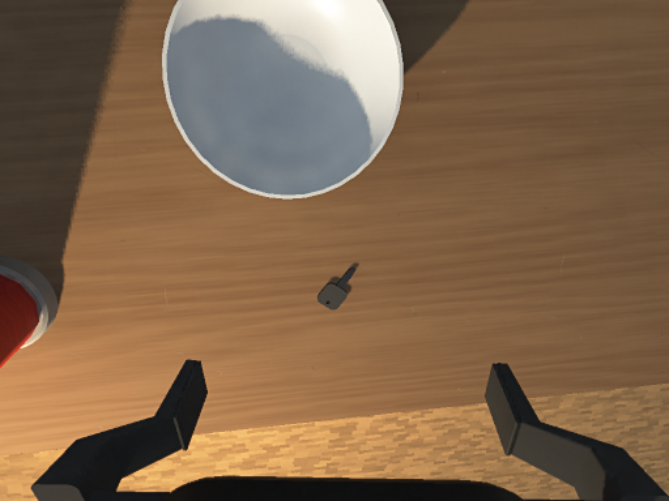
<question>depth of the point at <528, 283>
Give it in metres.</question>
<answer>0.44m</answer>
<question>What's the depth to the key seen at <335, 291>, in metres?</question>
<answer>0.42m</answer>
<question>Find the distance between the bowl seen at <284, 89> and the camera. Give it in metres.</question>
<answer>0.34m</answer>
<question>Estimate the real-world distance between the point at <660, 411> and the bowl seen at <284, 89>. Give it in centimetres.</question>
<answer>208cm</answer>
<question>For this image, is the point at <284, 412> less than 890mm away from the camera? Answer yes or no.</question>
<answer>yes</answer>
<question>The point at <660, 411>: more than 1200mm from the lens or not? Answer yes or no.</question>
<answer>yes</answer>
